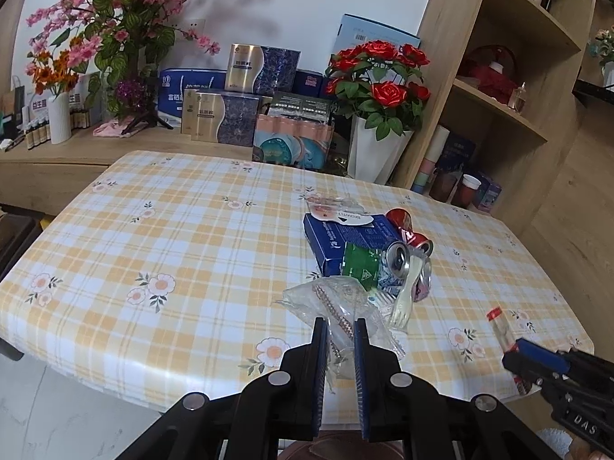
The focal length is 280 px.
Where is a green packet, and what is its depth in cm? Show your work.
Position in the image: (361, 264)
Edges: (341, 263), (378, 270)
Span in pixels = sqrt((378 - 341)**2 + (270 - 263)**2) = 38 px
Actual span ~ 5.1 cm
Depth = focal length * actual span / span in pixels = 280 * 5.1 / 38 = 37.6 cm
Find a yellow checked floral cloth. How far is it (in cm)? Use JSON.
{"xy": [147, 292], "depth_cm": 28.9}
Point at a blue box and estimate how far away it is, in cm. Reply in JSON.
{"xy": [328, 237], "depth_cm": 41.2}
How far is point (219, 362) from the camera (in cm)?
25.7
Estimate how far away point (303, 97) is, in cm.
75.1
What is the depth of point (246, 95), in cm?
70.7
